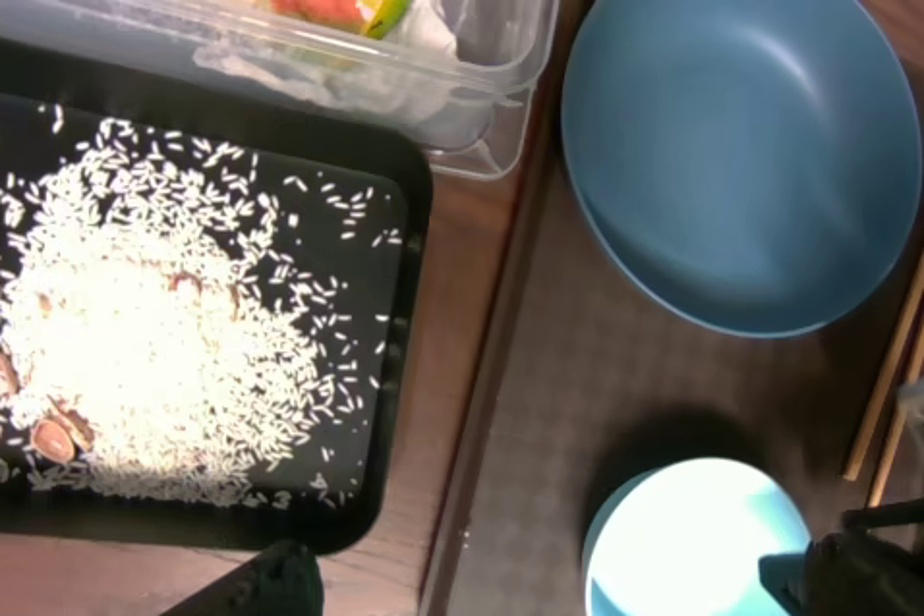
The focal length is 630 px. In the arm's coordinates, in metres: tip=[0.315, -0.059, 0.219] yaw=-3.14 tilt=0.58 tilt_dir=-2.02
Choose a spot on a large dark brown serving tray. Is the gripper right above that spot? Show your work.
Large dark brown serving tray: at (14, 78)
Going straight down, the gripper lands at: (428, 442)
Gap right in the image ≈ -0.179 m
Gap up in the image ≈ 0.158 m
Image right, in the arm's axes = (cos(yaw), sin(yaw)) = (cos(-3.14), sin(-3.14)) = (-1.000, -0.002)
Image up, in the arm's axes = (-sin(yaw), cos(yaw)) = (0.002, -1.000)
Move = gap right × image right + gap up × image up = -0.179 × (-1.000, -0.002) + 0.158 × (0.002, -1.000) = (0.179, -0.158) m
Goal = tip + move = (0.315, -0.059) + (0.179, -0.158) = (0.494, -0.217) m
Length of the move = √(0.179² + (-0.158)²) = 0.239 m
Lined up (within 0.02 m)? 0.239 ≥ 0.02, so no
